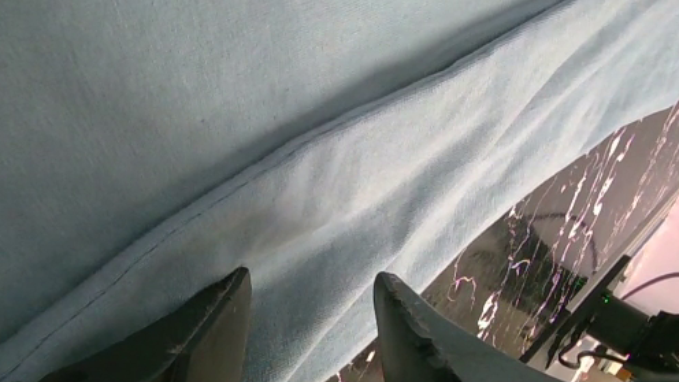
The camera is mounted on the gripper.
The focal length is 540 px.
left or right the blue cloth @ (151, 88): left
